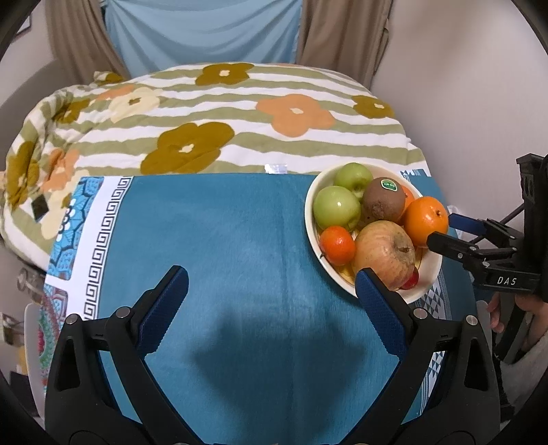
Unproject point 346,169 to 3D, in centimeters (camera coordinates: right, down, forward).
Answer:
(9.0, -4.9, 24.4)

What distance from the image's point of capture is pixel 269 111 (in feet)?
2.27

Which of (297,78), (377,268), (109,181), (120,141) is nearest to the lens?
(377,268)

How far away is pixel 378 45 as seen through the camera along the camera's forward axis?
0.86 m

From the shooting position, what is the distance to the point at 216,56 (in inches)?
43.27

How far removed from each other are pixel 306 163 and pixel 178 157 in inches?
14.53

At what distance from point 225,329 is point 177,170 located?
455 millimetres

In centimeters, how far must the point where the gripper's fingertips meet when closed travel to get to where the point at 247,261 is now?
10.0

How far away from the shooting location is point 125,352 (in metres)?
0.04

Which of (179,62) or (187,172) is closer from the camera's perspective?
(187,172)

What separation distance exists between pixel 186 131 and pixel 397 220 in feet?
2.11

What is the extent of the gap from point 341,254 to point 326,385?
140 mm

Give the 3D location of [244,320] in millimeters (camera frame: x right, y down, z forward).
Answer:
(-28, 111, 189)

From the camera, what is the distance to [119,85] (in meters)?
0.79

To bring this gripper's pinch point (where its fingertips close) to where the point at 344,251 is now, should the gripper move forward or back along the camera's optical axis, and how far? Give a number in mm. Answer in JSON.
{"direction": "forward", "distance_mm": 52}

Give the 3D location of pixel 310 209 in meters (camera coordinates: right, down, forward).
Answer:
(0.042, 0.000, 0.228)

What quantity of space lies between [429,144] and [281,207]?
91.6 cm

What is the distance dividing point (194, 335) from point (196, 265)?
7.7 centimetres

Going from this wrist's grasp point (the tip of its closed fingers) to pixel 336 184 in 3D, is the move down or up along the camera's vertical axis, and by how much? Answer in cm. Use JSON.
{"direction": "up", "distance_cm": 6.6}

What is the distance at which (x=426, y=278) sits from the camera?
0.637ft

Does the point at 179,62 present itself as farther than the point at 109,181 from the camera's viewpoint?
Yes

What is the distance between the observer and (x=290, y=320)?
192 millimetres

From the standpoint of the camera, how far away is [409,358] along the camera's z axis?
0.04 meters

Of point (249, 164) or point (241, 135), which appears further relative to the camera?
point (241, 135)

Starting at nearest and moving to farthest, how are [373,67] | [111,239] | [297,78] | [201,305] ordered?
[201,305]
[111,239]
[297,78]
[373,67]

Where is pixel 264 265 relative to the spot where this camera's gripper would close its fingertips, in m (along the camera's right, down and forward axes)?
(-0.008, 0.026, 0.093)

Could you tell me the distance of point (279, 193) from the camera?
28.0 centimetres
